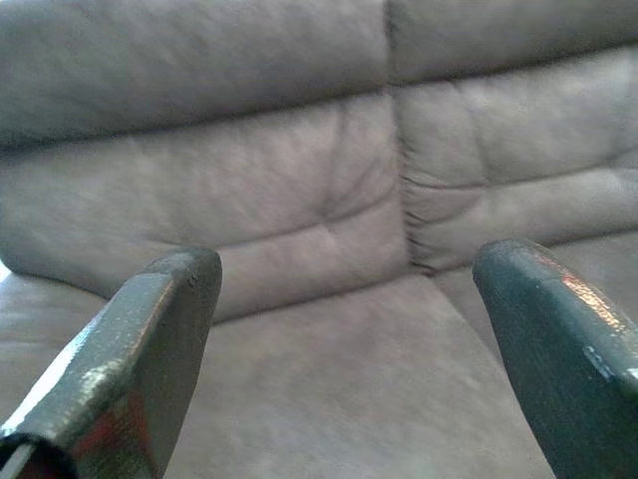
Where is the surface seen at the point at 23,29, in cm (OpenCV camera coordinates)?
(-37.6, -26.4, 52.1)

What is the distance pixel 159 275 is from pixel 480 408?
46.7 cm

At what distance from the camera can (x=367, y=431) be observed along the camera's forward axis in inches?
17.27

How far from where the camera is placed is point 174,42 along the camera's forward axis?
54.2 cm

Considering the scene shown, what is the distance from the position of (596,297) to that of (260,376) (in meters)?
0.52

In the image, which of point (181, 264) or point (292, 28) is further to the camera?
point (292, 28)

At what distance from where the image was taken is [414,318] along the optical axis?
59.9cm

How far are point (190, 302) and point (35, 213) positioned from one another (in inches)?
24.96

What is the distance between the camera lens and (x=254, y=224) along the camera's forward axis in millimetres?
630

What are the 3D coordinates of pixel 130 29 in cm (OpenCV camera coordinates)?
(-24.7, -27.1, 53.1)

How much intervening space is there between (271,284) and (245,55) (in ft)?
1.11

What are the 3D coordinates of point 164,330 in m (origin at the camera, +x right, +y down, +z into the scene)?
(-0.025, 0.015, 0.067)

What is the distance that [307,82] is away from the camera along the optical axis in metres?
0.60

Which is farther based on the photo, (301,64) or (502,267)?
(301,64)

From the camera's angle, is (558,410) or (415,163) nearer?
(558,410)

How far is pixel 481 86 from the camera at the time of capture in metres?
0.66

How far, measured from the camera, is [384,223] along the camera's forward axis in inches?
26.83

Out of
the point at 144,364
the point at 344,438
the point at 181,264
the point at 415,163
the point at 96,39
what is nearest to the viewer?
the point at 144,364

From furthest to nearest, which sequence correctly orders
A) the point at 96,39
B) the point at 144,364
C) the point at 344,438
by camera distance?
the point at 96,39, the point at 344,438, the point at 144,364

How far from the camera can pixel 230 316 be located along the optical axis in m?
0.65

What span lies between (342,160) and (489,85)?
0.27 m

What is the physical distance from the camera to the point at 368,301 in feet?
2.13

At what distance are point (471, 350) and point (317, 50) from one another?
0.46 metres
